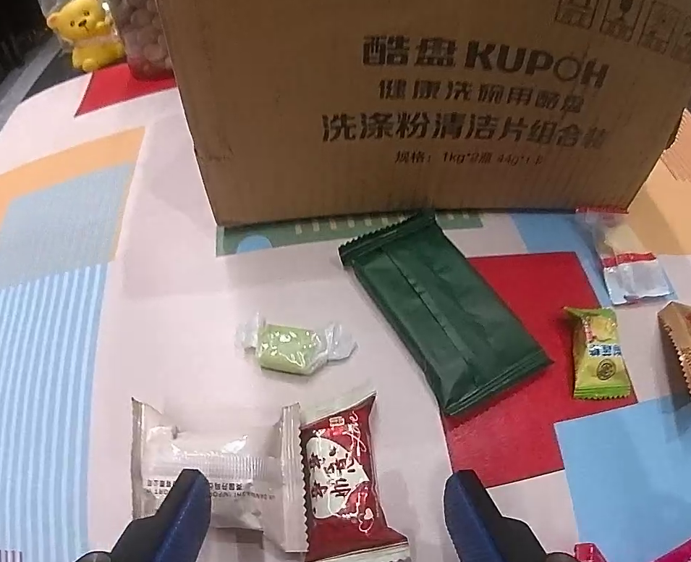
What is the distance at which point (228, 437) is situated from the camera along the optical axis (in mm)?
139

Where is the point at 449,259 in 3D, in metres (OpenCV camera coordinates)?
(0.047, -0.011, 0.199)

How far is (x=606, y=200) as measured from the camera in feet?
0.731

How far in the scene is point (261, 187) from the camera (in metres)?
0.196

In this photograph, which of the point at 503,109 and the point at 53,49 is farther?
the point at 53,49

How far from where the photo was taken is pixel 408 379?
17.6 centimetres

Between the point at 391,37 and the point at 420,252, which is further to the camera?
the point at 420,252

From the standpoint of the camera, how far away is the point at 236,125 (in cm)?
16.6

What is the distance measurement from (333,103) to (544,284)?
0.129m

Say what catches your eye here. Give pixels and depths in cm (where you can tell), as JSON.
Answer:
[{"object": "patterned cloth", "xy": [43, 277], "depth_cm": 21.0}, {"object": "cardboard box", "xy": [433, 66], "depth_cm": 15.5}, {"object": "dark red snack packet", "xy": [343, 483], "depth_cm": 13.3}, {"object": "yellow-green candy", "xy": [596, 353], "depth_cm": 16.9}, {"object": "dark green pouch", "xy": [441, 313], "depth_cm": 18.3}, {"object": "white snack packet", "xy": [216, 476]}]

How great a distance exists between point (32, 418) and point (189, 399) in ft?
0.271

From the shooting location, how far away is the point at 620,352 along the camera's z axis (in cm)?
16.9

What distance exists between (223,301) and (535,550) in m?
0.163

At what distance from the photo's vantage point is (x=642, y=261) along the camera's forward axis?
0.203m

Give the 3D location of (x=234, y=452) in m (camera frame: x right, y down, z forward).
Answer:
(-0.037, 0.055, 0.134)

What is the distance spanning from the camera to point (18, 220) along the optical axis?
0.240m

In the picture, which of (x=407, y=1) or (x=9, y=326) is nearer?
(x=407, y=1)

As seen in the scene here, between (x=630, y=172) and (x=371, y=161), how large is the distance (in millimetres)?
144
